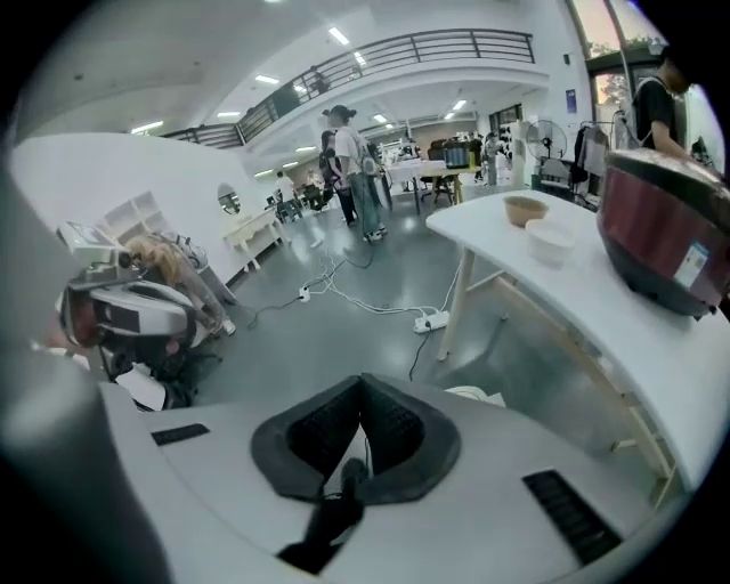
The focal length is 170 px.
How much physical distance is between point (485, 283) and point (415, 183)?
89.86 inches

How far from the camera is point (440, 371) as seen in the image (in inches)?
31.68

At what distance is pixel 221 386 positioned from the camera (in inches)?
41.90

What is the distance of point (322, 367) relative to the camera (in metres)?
1.022

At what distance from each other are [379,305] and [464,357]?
689mm

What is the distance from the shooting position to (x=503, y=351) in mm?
753

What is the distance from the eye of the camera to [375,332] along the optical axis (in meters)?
1.119

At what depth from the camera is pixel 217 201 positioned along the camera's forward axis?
7.266 ft

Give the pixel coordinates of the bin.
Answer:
(476,397)

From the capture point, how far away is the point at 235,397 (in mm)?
969

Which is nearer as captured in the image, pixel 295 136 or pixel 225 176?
pixel 225 176

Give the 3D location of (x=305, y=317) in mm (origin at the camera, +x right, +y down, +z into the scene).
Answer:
(-488, 241, 1434)

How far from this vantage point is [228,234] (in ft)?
7.618

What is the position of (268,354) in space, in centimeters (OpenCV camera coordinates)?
(-73.5, 50.9, 121.9)

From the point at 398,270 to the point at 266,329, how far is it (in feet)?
4.403

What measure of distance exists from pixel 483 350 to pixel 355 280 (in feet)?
3.910

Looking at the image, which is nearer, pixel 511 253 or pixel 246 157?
pixel 511 253

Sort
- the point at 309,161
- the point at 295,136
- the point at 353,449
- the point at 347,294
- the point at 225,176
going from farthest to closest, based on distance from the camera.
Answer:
the point at 309,161 → the point at 295,136 → the point at 225,176 → the point at 347,294 → the point at 353,449
